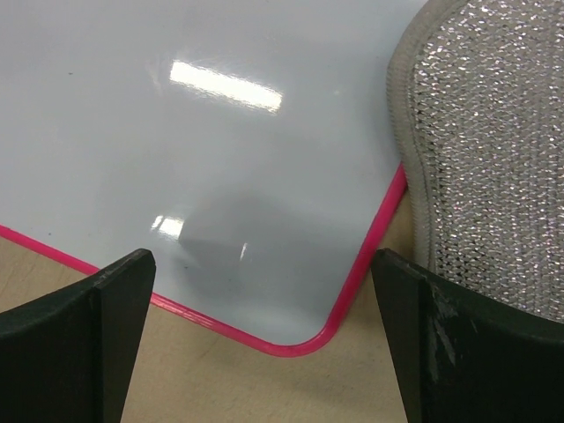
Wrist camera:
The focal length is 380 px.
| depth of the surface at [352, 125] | 14.6 cm |
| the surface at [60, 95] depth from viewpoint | 16.0 cm |
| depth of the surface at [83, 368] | 8.7 cm |
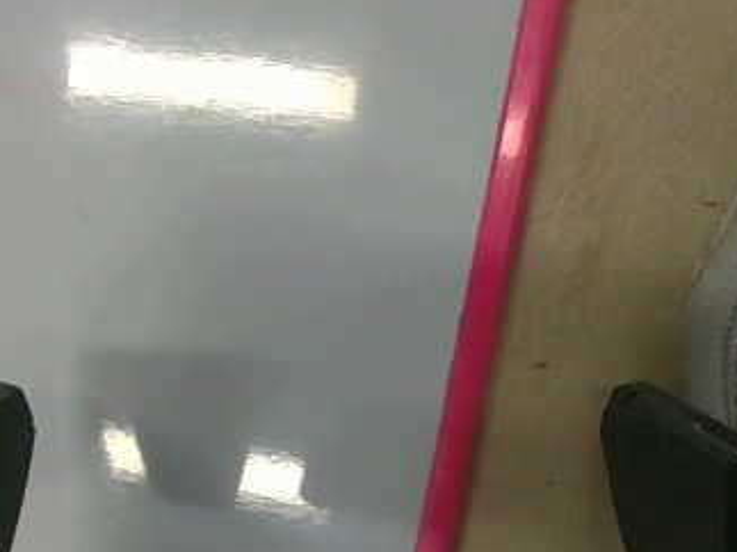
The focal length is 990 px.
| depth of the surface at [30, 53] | 15.7 cm |
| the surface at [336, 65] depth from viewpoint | 15.1 cm |
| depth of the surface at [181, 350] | 16.3 cm |
